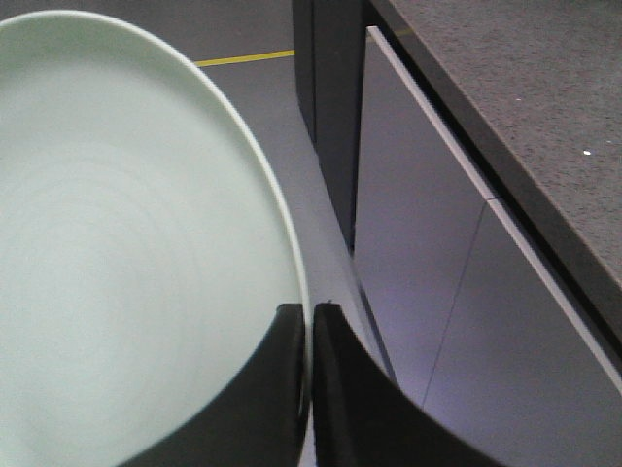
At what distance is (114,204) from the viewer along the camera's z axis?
158 millimetres

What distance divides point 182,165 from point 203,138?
0.037 ft

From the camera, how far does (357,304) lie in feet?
4.352

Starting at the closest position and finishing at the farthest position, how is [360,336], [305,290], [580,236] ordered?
[305,290], [580,236], [360,336]

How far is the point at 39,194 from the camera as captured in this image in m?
0.164

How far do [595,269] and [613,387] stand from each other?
9.2cm

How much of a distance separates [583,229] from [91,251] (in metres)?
0.386

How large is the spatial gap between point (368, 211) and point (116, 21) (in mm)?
932

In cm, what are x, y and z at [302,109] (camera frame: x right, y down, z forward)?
(-2.4, -43.1, 192.8)

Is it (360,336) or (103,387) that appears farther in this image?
(360,336)

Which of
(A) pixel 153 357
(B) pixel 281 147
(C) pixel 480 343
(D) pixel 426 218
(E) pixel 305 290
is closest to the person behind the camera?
(E) pixel 305 290

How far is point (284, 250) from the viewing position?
5.54 inches

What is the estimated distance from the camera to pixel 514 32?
657 mm

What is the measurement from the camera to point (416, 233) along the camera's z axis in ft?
2.537

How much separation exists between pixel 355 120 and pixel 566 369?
29.79 inches

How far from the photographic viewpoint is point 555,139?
490 mm

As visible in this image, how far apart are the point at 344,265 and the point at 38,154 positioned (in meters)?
1.288

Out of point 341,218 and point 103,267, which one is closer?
point 103,267

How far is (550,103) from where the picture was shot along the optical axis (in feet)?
1.760

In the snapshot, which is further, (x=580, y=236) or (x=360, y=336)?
(x=360, y=336)

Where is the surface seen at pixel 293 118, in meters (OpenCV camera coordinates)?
(-0.061, -0.408, 1.988)

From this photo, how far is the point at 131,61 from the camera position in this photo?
0.150 meters

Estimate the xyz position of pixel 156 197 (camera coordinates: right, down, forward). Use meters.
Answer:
(-0.048, -0.006, 0.154)
